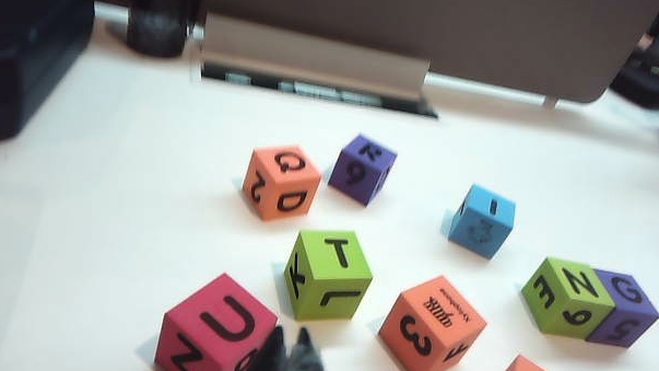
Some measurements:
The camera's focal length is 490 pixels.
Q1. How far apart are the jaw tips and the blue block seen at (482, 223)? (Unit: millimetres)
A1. 447 millimetres

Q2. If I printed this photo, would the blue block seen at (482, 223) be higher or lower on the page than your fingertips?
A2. higher

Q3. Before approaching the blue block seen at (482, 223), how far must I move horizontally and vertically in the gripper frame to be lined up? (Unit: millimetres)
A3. right 155 millimetres, then down 236 millimetres

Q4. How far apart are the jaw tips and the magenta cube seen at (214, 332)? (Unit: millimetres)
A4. 227 millimetres

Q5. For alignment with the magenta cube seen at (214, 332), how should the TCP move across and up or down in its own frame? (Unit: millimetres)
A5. left 66 millimetres, then down 163 millimetres

